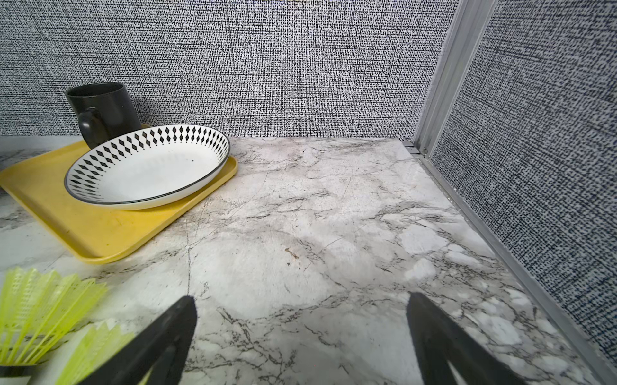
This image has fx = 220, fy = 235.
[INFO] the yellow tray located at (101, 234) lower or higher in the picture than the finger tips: higher
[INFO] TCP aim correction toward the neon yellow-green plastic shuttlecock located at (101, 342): left: 0.140 meters, then down: 0.071 meters
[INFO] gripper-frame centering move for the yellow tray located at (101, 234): left: 0.236 meters, then down: 0.073 meters
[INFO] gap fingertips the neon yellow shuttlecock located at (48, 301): 0.199 meters
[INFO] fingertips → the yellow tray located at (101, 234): 0.284 meters
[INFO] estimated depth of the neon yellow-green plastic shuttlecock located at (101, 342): 0.151 meters
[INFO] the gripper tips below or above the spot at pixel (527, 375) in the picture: above
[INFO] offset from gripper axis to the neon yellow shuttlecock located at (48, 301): left: 0.187 meters, then down: 0.054 meters
